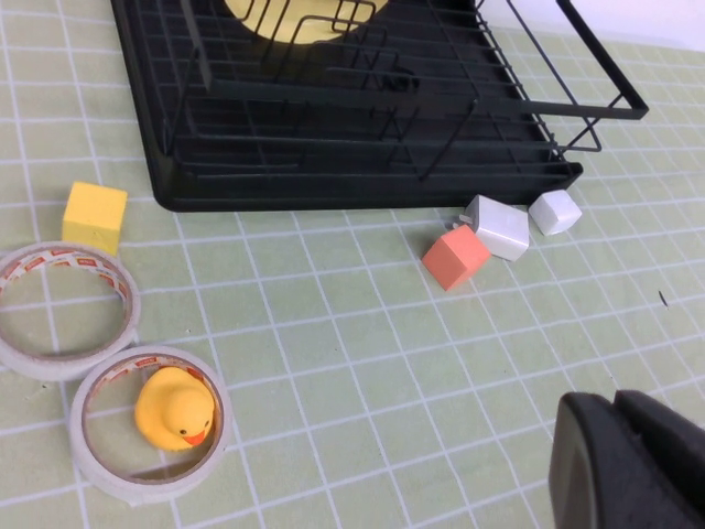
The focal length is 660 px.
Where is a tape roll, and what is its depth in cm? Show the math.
Location: (138, 490)
Endpoints: (113, 496), (185, 353)
Size in the image = √((185 - 113)² + (496 - 353)²) = 160 px
Actual size ≈ 9.4 cm
Depth = focal length · actual size / size in the image = 660 · 9.4 / 160 = 38.8 cm
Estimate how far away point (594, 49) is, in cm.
65.6
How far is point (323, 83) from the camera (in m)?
0.653
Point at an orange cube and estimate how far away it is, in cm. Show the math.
Location: (458, 254)
Endpoints: (433, 275), (478, 238)
Size in the image = √((478 - 433)² + (275 - 238)²) = 58 px
Actual size ≈ 5.0 cm
Depth = focal length · actual size / size in the image = 660 · 5.0 / 58 = 56.9 cm
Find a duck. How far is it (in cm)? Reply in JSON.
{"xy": [174, 407], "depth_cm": 39.1}
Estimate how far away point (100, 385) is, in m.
0.411
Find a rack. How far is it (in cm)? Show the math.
Location: (382, 127)
Endpoints: (136, 105), (644, 105)
Size in the image = 644 - 136 = 508 px
Actual size ≈ 45.0 cm
Depth = focal length · actual size / size in the image = 660 · 45.0 / 508 = 58.5 cm
